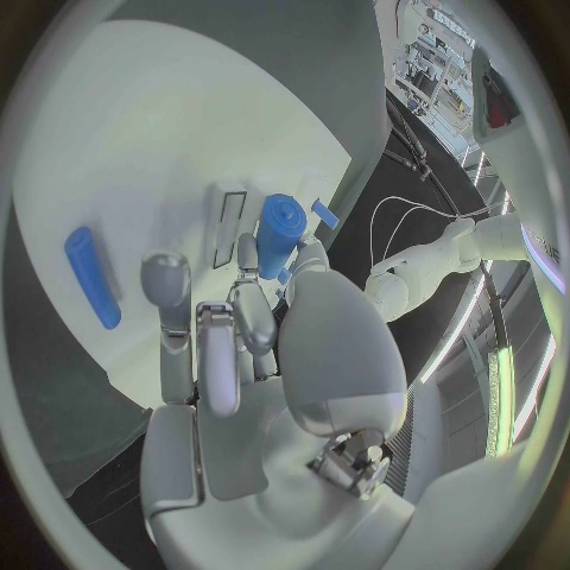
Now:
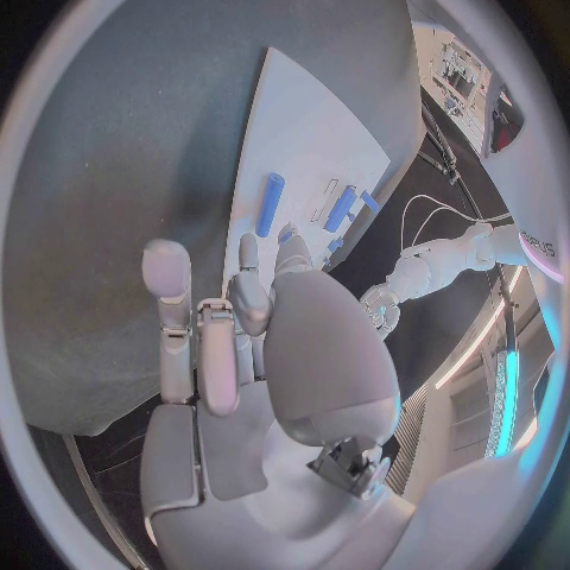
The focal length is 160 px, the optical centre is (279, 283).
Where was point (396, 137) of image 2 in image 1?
[355, 126]
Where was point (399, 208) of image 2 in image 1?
[366, 214]
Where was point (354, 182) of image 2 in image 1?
[295, 193]
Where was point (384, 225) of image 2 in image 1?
[351, 235]
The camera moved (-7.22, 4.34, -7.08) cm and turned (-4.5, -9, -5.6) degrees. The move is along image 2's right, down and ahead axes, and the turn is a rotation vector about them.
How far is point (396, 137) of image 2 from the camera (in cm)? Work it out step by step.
Match in image 1: (355, 126)
Lens distortion: too large to triangulate
Depth ≈ 21.8 cm
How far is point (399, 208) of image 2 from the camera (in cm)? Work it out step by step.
Match in image 1: (366, 214)
Lens distortion: too large to triangulate
Depth ≈ 60.6 cm
